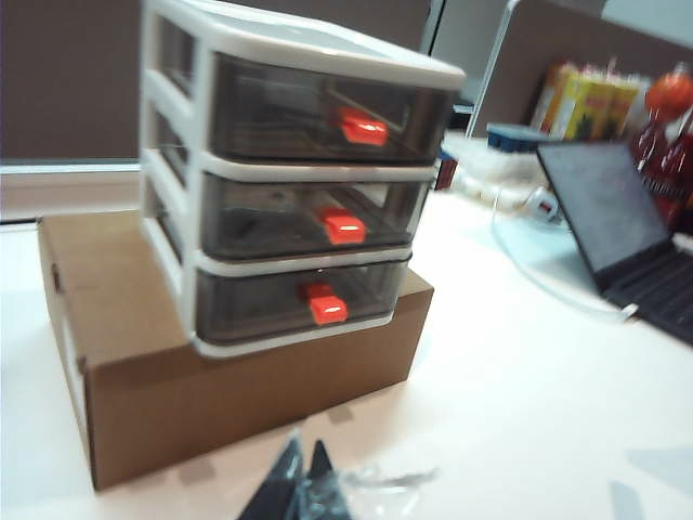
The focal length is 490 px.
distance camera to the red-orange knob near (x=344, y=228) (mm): 246
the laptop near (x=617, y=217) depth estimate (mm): 734
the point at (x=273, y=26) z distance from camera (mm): 251
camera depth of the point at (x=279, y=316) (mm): 270
